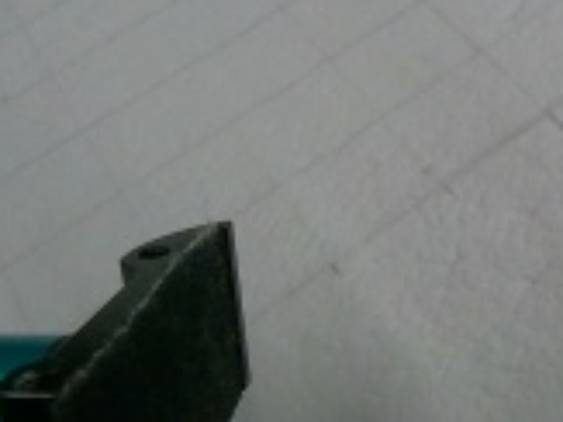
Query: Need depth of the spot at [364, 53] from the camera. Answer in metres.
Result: The depth is 0.151 metres.
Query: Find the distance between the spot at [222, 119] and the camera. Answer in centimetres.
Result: Around 15.3 centimetres.
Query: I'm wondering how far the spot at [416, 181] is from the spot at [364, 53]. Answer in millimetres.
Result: It's about 33 millimetres.
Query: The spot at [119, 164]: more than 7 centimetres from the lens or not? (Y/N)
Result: Y.
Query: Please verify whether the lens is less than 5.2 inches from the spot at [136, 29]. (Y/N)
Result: N.
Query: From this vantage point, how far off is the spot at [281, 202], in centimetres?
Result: I'd estimate 13.8 centimetres.
